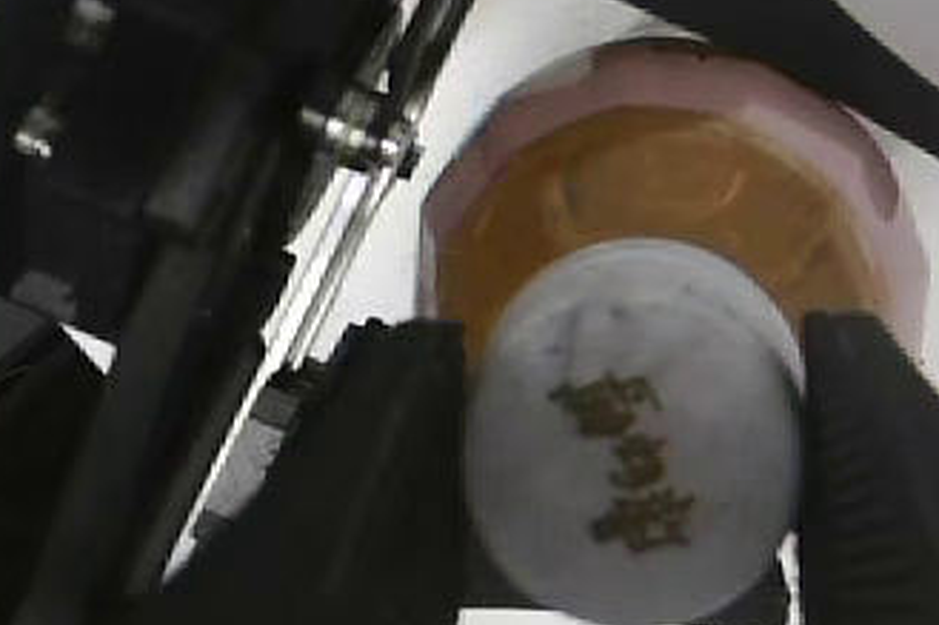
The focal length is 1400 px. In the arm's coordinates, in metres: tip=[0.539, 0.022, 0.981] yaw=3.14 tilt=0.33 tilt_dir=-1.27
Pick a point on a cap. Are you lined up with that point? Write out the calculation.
Cap: at (637, 435)
Going straight down, the gripper lands at: (638, 423)
Error right in the image: about 0.002 m
Error up in the image: about 0.003 m
Image right, in the arm's axes = (cos(yaw), sin(yaw)) = (cos(3.14), sin(3.14)) = (-1.000, 0.002)
Image up, in the arm's axes = (-sin(yaw), cos(yaw)) = (-0.002, -1.000)
Move = error right * image right + error up * image up = 0.002 * (-1.000, 0.002) + 0.003 * (-0.002, -1.000) = (-0.002, -0.003) m
New position = tip + move = (0.539, 0.022) + (-0.002, -0.003) = (0.537, 0.019) m
Length of the move = sqrt((-0.002)^2 + (-0.003)^2) = 0.004 m
Lined up (within 0.02 m)? 0.004 < 0.02, so yes
